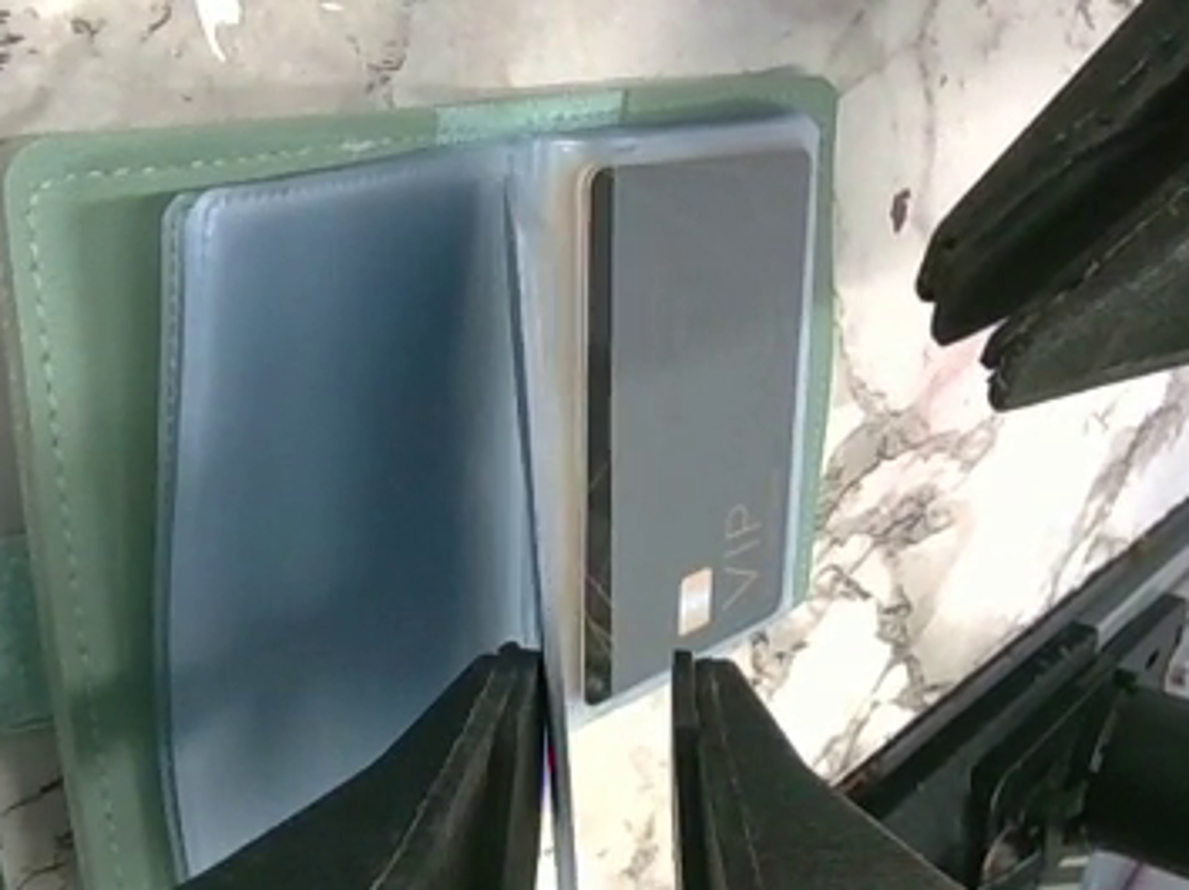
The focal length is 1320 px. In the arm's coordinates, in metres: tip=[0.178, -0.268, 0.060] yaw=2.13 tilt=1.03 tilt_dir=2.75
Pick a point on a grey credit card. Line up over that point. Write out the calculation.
Grey credit card: pixel (696, 243)
Spot straight below the gripper: (385, 610)
Error right in the picture ≈ 0.066 m
Error up in the picture ≈ 0.039 m
Picture right, in the arm's axes = (cos(yaw), sin(yaw)) = (cos(2.13), sin(2.13)) = (-0.531, 0.848)
Picture up, in the arm's axes = (-sin(yaw), cos(yaw)) = (-0.848, -0.531)
Move = error right × picture right + error up × picture up = 0.066 × (-0.531, 0.848) + 0.039 × (-0.848, -0.531) = (-0.068, 0.035) m
Goal = tip + move = (0.178, -0.268) + (-0.068, 0.035) = (0.110, -0.233) m
Distance to move = √((-0.068)² + 0.035²) = 0.076 m
Lined up to begin with (within 0.02 m)? 0.076 ≥ 0.02, so no
